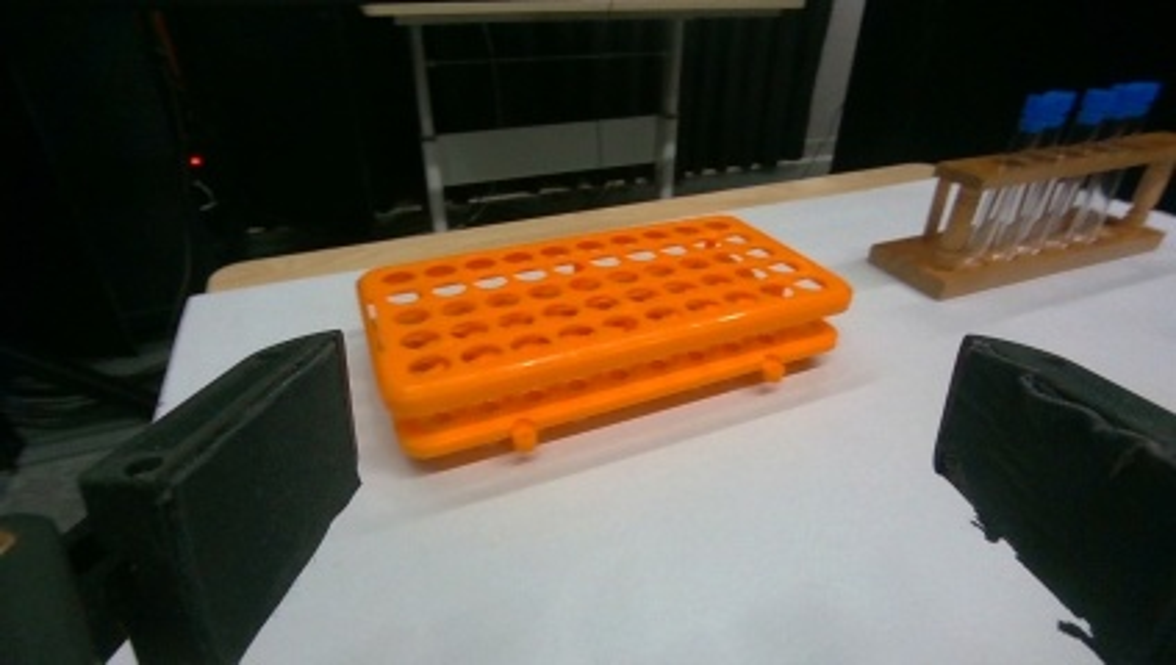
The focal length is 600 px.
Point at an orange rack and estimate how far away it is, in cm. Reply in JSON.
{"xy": [533, 336], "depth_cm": 27.7}
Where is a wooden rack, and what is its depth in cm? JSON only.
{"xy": [924, 259], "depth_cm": 42.8}
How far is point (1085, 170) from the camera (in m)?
0.40
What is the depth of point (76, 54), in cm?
103.8
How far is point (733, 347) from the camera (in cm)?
30.9
